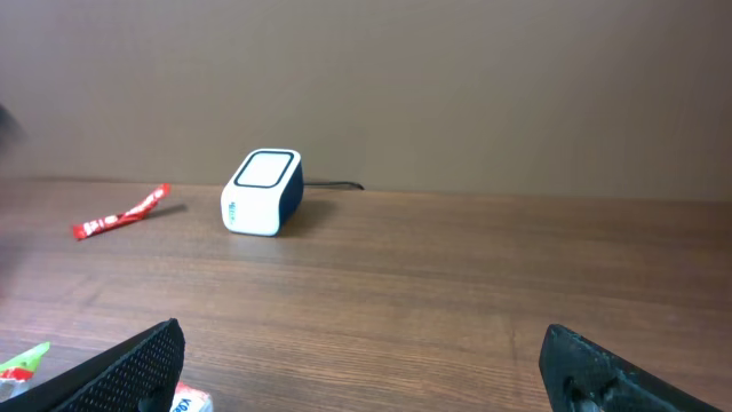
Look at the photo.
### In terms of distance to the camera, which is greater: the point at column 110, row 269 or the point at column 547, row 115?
The point at column 547, row 115.

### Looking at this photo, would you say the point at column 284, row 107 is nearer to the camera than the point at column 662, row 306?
Nope.

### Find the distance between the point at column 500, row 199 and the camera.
0.583 m.

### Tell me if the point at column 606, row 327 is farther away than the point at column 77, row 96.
Nope.

